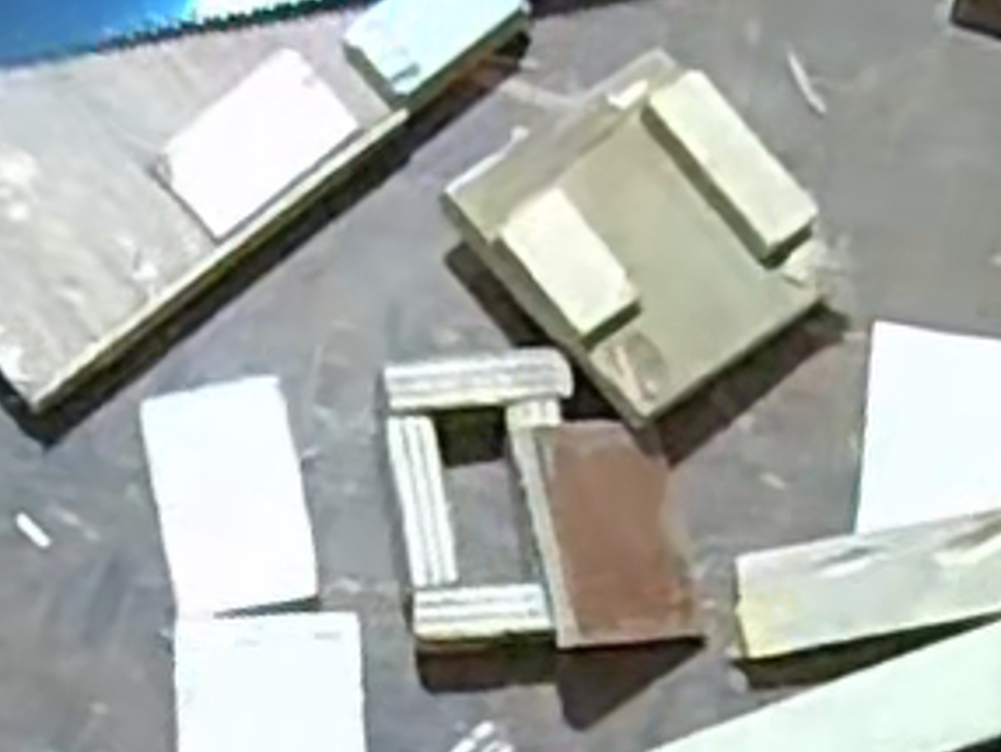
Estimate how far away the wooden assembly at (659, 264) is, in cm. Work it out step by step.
Endpoints: (556, 115), (740, 366)
Physical size ≈ 10.3 cm
Size in pixels = √((740 − 556)² + (366 − 115)²) = 311 px
Focal length ≈ 2010 px
Depth = focal length × physical size / size in pixels = 2010 × 10.3 / 311 = 66.6 cm
